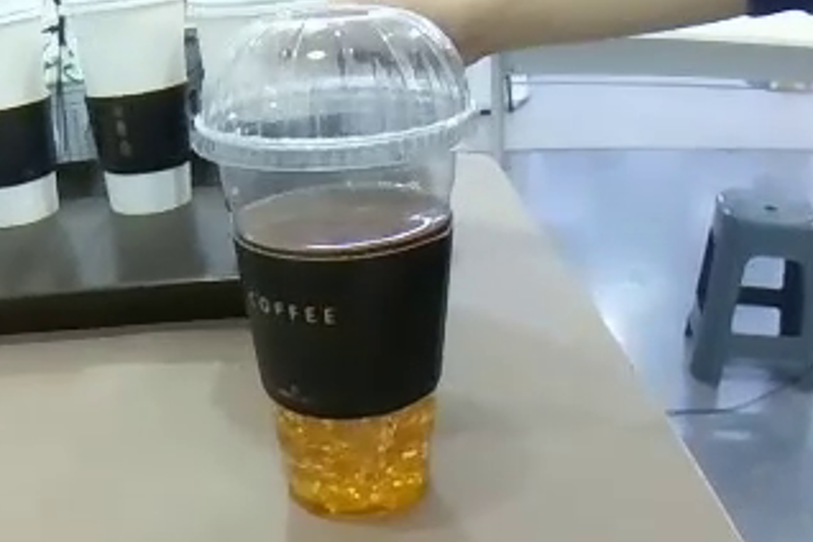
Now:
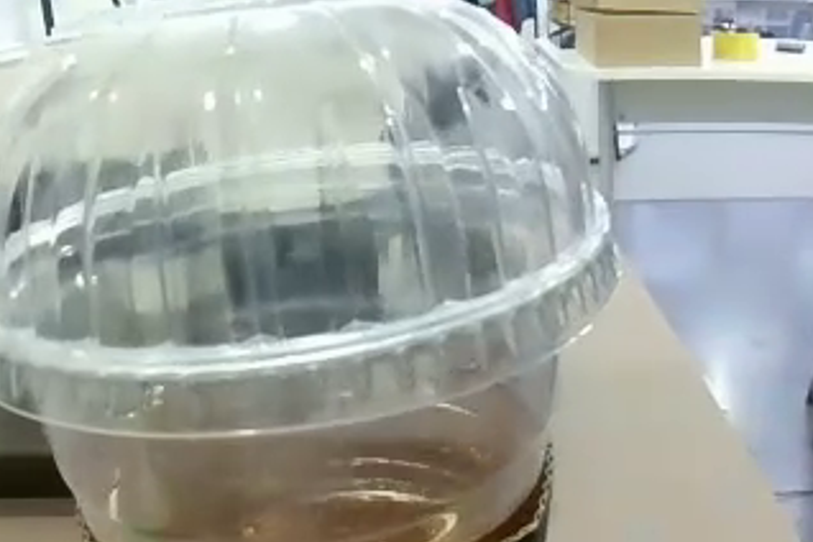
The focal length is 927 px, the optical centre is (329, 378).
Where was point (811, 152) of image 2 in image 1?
[700, 105]
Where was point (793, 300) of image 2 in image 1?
[672, 242]
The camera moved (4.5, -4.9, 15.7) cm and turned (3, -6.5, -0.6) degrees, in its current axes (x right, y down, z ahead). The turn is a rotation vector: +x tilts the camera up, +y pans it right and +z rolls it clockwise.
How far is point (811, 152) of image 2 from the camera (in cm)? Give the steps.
Match in image 1: (700, 105)
Lens distortion: too large to triangulate
Depth ≈ 391.5 cm
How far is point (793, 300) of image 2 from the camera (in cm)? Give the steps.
Match in image 1: (672, 242)
Lens distortion: too large to triangulate
Depth ≈ 261.9 cm
